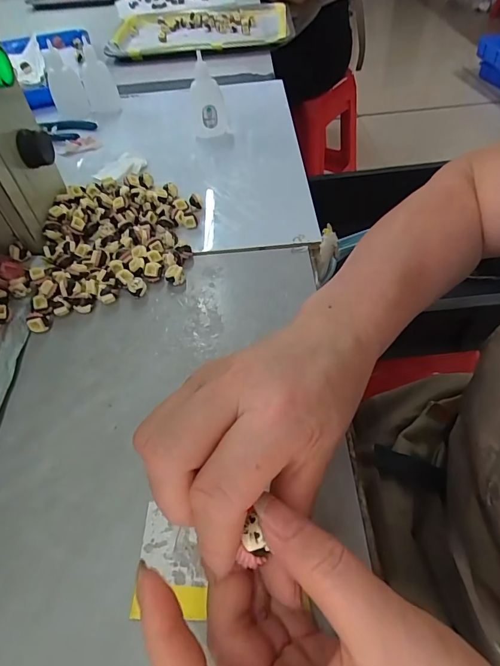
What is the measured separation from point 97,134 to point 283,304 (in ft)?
1.353

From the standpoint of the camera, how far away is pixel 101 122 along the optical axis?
1.928 ft

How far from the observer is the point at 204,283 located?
35.6 cm

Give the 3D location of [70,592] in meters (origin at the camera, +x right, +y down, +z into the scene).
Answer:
(-0.096, 0.138, 0.215)

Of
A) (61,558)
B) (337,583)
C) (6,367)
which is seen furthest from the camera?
(6,367)

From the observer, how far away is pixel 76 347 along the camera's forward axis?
0.321 metres

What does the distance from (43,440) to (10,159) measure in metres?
0.240

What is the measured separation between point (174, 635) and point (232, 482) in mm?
58

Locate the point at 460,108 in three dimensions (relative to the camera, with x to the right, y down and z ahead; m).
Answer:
(1.116, -1.192, 2.143)

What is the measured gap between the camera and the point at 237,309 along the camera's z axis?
0.333m

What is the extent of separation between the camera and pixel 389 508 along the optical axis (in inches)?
12.33

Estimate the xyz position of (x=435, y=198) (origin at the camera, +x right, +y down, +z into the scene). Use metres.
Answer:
(0.132, -0.096, 0.288)

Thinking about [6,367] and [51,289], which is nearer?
[6,367]

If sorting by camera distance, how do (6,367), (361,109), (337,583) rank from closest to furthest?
1. (337,583)
2. (6,367)
3. (361,109)

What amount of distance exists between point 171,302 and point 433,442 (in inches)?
10.62

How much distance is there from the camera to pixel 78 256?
375 millimetres

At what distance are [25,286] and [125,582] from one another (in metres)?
0.243

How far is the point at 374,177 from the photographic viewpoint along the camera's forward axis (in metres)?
0.839

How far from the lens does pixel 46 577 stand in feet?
0.719

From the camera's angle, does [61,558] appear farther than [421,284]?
No

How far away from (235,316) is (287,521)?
19.3 cm

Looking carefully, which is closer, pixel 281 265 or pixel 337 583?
pixel 337 583

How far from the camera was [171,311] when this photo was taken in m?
0.337
